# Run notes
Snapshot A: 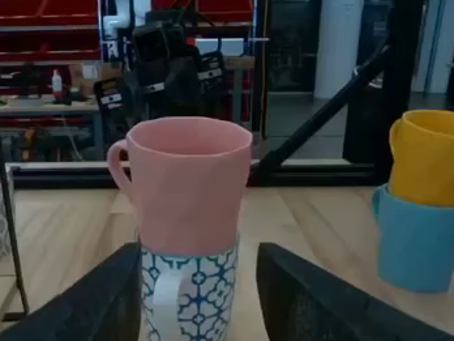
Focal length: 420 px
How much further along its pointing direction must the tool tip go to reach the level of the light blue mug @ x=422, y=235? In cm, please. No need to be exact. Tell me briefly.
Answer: About 28cm, forward only.
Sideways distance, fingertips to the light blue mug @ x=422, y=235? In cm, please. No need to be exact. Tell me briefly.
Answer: Looks like 24cm right.
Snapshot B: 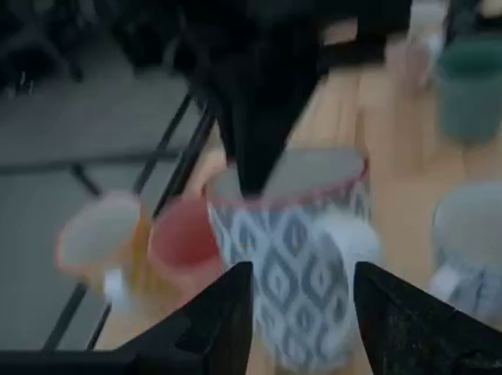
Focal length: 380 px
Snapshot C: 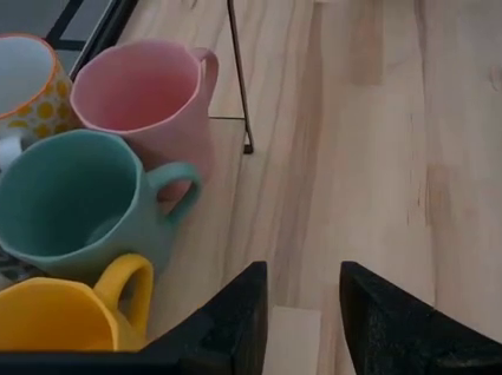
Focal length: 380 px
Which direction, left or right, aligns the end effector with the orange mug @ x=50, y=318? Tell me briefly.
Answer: Left for the orange mug @ x=50, y=318.
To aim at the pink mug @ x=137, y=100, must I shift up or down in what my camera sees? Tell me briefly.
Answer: Up from the camera's view.
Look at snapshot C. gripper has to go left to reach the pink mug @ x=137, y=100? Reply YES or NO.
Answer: YES
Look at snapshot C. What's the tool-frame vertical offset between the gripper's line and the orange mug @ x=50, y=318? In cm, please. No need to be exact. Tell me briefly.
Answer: Go 7cm down.
